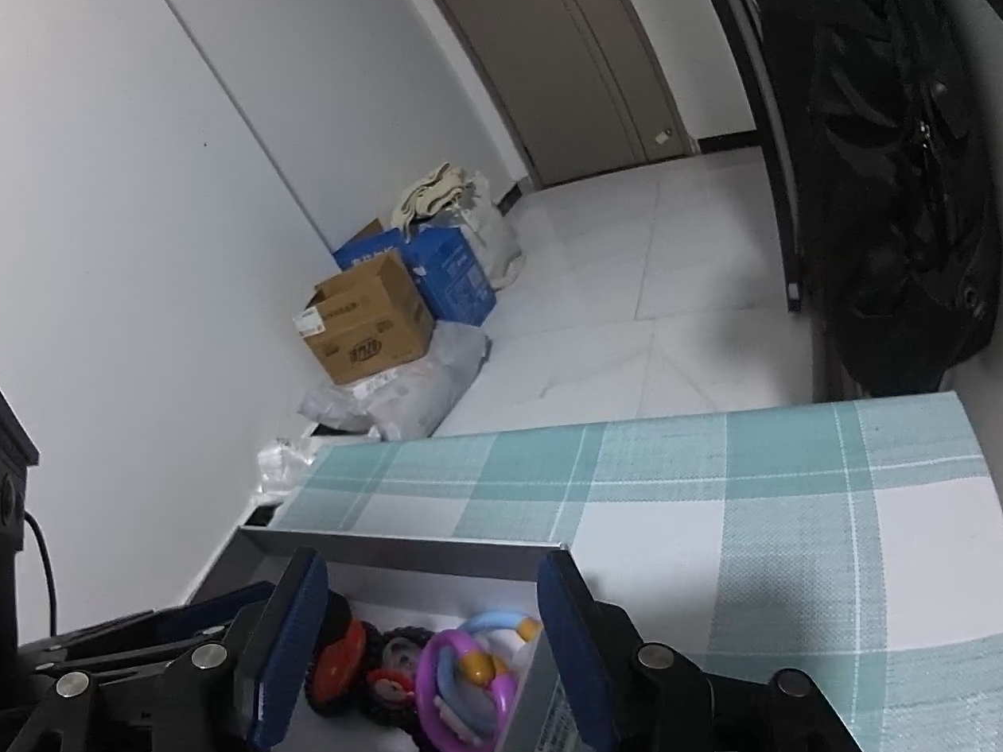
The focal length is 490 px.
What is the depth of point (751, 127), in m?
1.48
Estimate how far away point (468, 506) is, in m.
0.27
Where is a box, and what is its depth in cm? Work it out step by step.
Location: (364, 323)
Edges: (313, 351), (418, 294)
Size in the image = sqrt((418 - 313)**2 + (351 - 294)**2) = 119 px
Physical size ~ 28.3 cm
Distance from the camera = focal length * physical size / size in the image = 490 * 28.3 / 119 = 116.5 cm
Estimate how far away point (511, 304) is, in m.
1.39
